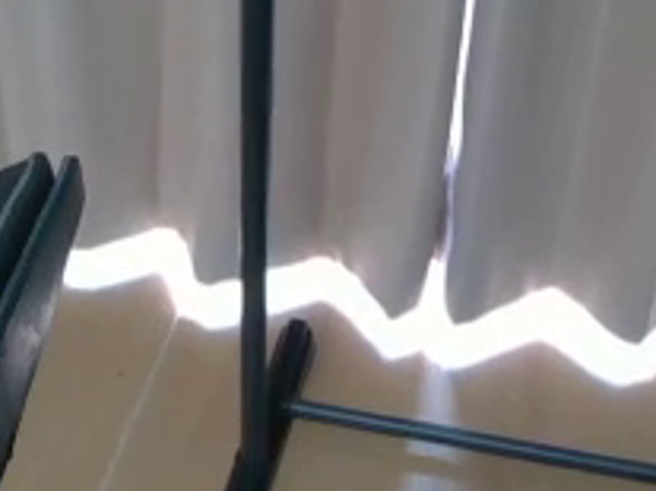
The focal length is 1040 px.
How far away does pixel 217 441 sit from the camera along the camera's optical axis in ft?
3.398

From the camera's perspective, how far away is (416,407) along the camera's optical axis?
1.088 meters

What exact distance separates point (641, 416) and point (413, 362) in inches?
9.91

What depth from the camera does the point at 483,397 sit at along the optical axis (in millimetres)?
1101

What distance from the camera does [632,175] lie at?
1.030 metres

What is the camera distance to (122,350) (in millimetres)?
1126

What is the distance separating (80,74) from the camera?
3.616 ft

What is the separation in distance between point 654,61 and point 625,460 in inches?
15.68

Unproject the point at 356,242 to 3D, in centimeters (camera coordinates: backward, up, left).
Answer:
(-116.6, 0.4, -3.1)

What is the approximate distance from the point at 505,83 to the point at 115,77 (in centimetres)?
41.4

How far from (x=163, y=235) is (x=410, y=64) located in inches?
15.50

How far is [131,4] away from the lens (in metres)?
1.044

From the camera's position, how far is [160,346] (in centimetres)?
113.1

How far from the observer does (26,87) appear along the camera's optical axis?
1.142m

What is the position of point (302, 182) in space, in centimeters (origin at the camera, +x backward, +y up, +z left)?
(-113.6, 7.1, 2.9)

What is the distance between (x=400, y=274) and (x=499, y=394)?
6.73 inches

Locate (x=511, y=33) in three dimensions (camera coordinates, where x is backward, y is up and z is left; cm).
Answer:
(-95.5, 20.0, -17.1)

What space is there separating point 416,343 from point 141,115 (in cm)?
39.6
